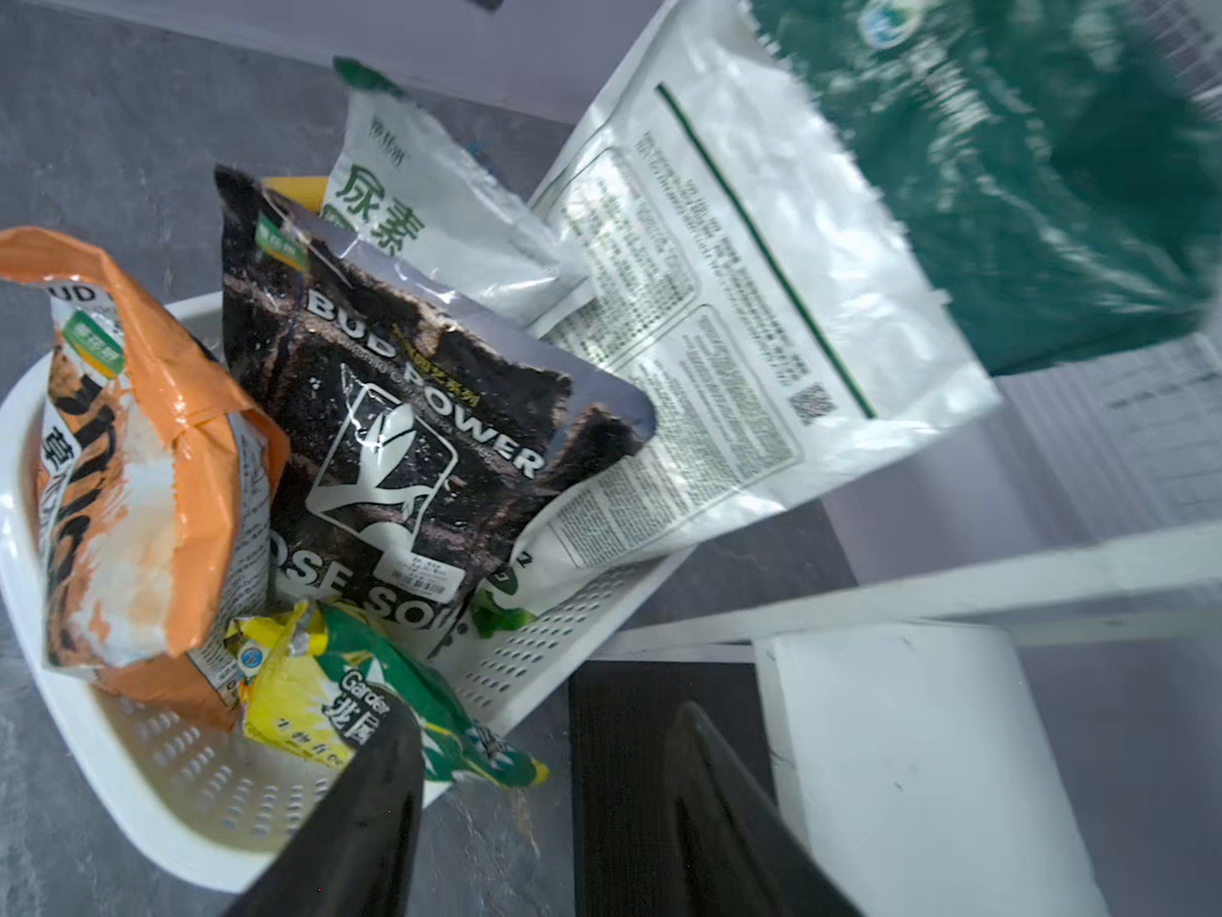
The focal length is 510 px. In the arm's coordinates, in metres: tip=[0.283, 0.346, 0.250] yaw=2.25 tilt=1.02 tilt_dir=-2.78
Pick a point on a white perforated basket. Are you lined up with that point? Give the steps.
White perforated basket: pixel (208, 797)
Where the gripper would land if lowered vertically: (344, 733)
Gap right in the picture: about -0.057 m
Gap up in the picture: about -0.022 m
Picture right, in the arm's axes = (cos(yaw), sin(yaw)) = (cos(2.25), sin(2.25)) = (-0.628, 0.778)
Picture up, in the arm's axes = (-sin(yaw), cos(yaw)) = (-0.778, -0.628)
Move = gap right * picture right + gap up * picture up = -0.057 * (-0.628, 0.778) + (-0.022) * (-0.778, -0.628) = (0.053, -0.031) m
New position = tip + move = (0.283, 0.346) + (0.053, -0.031) = (0.336, 0.315) m
Length of the move = sqrt(0.053^2 + (-0.031)^2) = 0.061 m
Lined up (within 0.02 m)? 0.061 >= 0.02, so no
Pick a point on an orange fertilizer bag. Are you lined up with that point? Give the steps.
Orange fertilizer bag: pixel (162, 456)
Where the gripper would land if lowered vertically: (344, 733)
Gap right in the picture: about -0.089 m
Gap up in the picture: about 0.068 m
Picture right, in the arm's axes = (cos(yaw), sin(yaw)) = (cos(2.25), sin(2.25)) = (-0.628, 0.778)
Picture up, in the arm's axes = (-sin(yaw), cos(yaw)) = (-0.778, -0.628)
Move = gap right * picture right + gap up * picture up = -0.089 * (-0.628, 0.778) + 0.068 * (-0.778, -0.628) = (0.003, -0.112) m
New position = tip + move = (0.283, 0.346) + (0.003, -0.112) = (0.286, 0.234) m
Length of the move = sqrt(0.003^2 + (-0.112)^2) = 0.112 m
Lined up (within 0.02 m)? 0.112 >= 0.02, so no
